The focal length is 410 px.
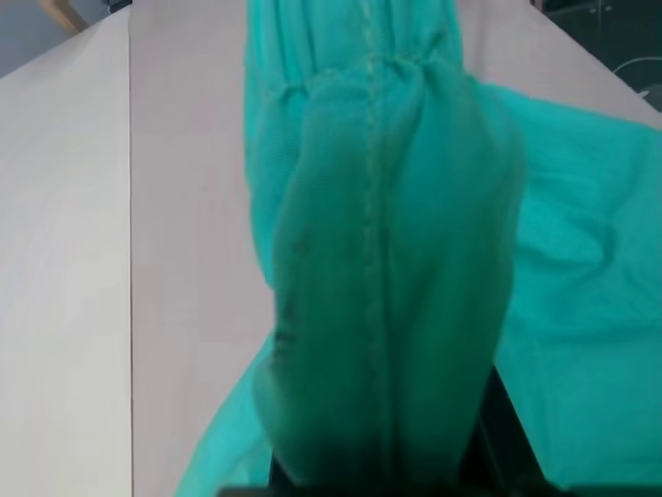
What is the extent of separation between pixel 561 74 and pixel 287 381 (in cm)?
31.2

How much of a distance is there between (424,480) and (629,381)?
156 mm

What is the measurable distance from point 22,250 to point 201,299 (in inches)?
9.31

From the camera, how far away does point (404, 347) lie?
70mm

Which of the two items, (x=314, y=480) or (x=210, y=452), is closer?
(x=314, y=480)

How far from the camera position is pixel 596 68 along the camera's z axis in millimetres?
275

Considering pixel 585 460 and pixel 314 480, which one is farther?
pixel 585 460

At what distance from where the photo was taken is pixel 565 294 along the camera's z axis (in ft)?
0.62

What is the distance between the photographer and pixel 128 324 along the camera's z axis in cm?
30.4

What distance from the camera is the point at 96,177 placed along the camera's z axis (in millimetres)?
413

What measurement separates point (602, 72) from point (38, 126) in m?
0.61

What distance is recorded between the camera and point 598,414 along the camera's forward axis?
0.541 feet

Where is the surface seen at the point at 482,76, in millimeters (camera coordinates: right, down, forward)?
(116, -132, 303)

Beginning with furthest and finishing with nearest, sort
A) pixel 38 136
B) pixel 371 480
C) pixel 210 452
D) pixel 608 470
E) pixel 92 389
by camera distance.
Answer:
pixel 38 136
pixel 92 389
pixel 210 452
pixel 608 470
pixel 371 480

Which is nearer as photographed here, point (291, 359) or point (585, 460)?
point (291, 359)

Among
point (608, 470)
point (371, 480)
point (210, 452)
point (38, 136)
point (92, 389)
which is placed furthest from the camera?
point (38, 136)

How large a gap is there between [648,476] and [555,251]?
0.328 ft

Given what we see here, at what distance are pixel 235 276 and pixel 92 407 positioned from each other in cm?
13.2

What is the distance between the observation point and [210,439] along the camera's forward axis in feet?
0.74

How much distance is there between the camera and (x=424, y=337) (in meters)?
0.07

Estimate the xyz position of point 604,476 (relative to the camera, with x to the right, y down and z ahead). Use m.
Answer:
(0.109, 0.089, 0.157)

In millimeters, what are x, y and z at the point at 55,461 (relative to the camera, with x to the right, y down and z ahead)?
(-182, 140, 268)

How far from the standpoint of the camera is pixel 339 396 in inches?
2.62
